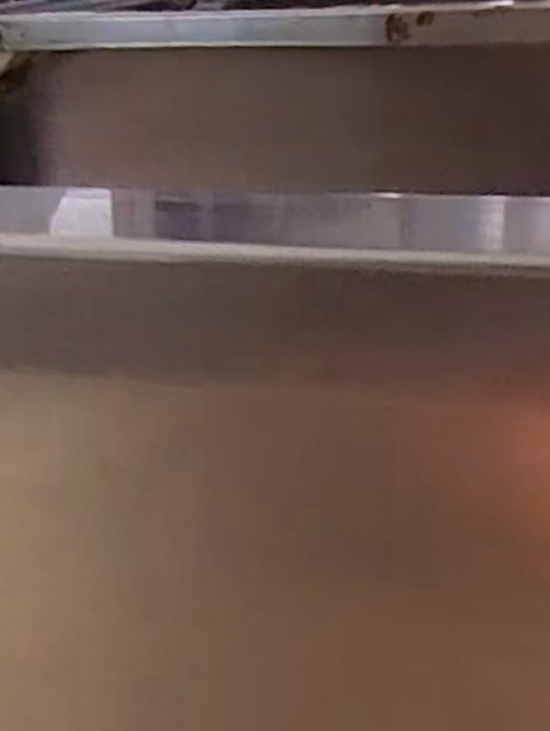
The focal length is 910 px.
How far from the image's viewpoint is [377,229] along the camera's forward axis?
56.9 centimetres

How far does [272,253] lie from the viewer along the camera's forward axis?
1.864 ft

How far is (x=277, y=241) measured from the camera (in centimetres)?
56.4

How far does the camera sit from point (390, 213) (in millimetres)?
564

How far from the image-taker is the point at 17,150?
0.513m

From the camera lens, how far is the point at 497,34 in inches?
15.33

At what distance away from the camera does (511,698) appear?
0.691 meters

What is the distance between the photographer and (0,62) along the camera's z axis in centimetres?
44.9

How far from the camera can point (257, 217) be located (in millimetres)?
555
